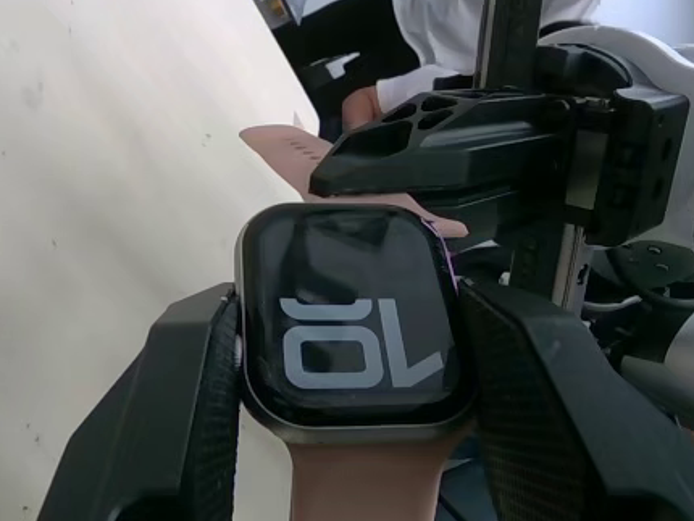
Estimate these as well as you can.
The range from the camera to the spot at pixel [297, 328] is 0.09 metres.
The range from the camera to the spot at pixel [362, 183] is 0.12 metres.
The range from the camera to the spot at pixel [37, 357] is 0.18 metres.
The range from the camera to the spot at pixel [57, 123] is 0.24 metres.
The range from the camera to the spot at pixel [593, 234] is 0.15 metres.
